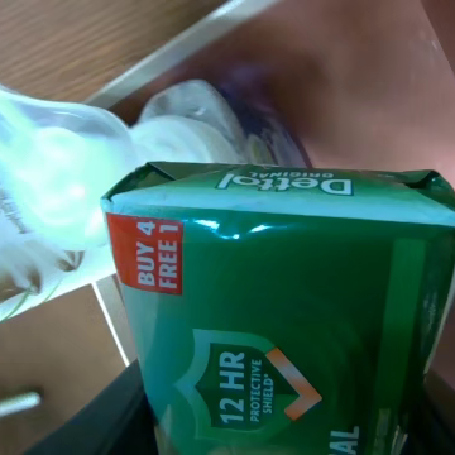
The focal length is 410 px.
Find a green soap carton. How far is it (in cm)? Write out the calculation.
Pixel: (291, 266)
Edge pixels: (127, 309), (446, 309)
Size in the image = 446 − 127 = 319 px
Physical size ≈ 4.7 cm
Depth = focal length × physical size / size in the image = 410 × 4.7 / 319 = 6.0 cm
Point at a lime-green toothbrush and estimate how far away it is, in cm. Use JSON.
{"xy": [18, 405], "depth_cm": 32.3}
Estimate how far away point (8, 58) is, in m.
0.31
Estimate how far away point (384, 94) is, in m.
0.23
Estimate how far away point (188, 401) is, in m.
0.07
